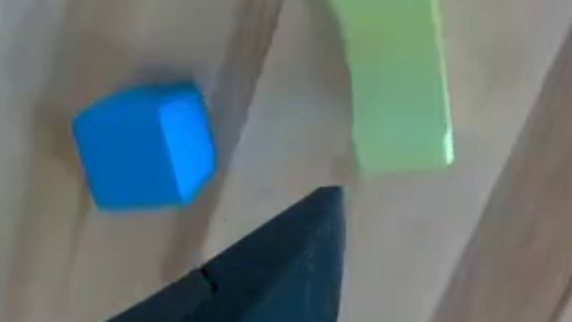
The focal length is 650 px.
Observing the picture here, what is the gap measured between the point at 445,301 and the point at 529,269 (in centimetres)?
3.4

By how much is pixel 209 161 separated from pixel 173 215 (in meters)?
0.03

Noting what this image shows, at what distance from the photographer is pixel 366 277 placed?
24.4cm

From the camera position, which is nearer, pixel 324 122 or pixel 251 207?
pixel 324 122

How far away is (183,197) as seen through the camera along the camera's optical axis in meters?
0.21

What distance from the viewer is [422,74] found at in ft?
0.60

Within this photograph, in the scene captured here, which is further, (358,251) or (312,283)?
(358,251)

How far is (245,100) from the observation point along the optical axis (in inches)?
8.94

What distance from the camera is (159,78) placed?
0.23m

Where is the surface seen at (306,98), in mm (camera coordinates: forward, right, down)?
(221, 8, -21)

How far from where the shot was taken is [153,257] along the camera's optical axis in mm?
262

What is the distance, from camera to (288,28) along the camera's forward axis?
0.21m

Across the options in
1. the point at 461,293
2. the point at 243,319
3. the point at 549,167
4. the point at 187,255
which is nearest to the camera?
the point at 243,319

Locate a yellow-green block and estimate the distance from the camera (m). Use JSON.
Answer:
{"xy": [390, 66], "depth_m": 0.185}

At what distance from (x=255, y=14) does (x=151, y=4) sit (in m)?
0.03

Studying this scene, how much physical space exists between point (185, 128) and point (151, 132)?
1.4 centimetres

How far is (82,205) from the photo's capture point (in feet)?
0.85

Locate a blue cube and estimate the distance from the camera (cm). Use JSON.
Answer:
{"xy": [145, 146], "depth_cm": 20.5}

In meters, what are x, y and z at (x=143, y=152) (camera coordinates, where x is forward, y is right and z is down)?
(0.206, -0.041, -0.003)
